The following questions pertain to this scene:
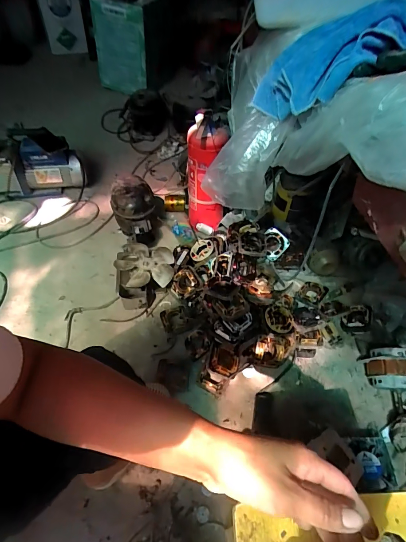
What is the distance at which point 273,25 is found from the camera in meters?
0.60

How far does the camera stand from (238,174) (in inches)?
25.92

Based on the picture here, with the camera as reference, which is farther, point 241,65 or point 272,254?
point 272,254

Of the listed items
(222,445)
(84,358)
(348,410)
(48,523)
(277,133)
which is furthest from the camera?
(348,410)

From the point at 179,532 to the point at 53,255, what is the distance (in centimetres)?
86.5

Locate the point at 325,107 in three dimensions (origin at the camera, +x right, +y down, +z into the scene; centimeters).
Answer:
(17.6, -23.5, 47.9)

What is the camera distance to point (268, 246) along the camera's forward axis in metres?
1.05

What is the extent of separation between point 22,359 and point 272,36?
0.68m

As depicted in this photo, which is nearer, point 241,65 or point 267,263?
point 241,65

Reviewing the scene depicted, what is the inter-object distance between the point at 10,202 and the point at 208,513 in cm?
121.9

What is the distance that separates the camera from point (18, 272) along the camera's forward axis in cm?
107.4

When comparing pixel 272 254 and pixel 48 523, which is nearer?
pixel 48 523

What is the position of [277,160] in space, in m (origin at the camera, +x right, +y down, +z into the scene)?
(0.135, -0.201, 0.609)

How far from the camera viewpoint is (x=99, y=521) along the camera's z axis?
697 millimetres

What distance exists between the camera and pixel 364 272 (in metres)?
1.05

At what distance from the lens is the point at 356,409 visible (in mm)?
833

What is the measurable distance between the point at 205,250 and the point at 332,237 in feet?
1.52

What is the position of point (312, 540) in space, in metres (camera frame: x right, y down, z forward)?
(0.111, 0.274, 0.341)

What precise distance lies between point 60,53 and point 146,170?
3.985 ft

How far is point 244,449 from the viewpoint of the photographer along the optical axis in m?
0.27

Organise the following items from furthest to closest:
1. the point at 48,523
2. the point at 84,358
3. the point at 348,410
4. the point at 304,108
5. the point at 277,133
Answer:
the point at 348,410, the point at 48,523, the point at 277,133, the point at 304,108, the point at 84,358

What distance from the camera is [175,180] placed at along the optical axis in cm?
133.6

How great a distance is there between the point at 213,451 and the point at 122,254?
35.56 inches
